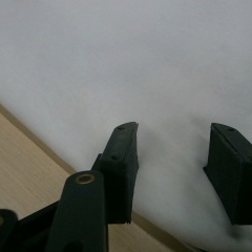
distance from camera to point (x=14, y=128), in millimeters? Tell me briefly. From the lens, point (x=14, y=128) is about 128 mm away.
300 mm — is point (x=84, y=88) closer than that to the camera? Yep.
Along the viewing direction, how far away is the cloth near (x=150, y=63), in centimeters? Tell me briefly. The cloth near (x=150, y=63) appears at a camera distance of 14.2 cm.
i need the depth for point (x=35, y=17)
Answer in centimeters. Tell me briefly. The distance from the camera to point (x=35, y=17) is 16.2 cm.
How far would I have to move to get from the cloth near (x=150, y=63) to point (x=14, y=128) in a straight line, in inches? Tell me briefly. The distance from the cloth near (x=150, y=63) to point (x=14, y=128) is 3.4 in.
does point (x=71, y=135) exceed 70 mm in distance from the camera Yep.
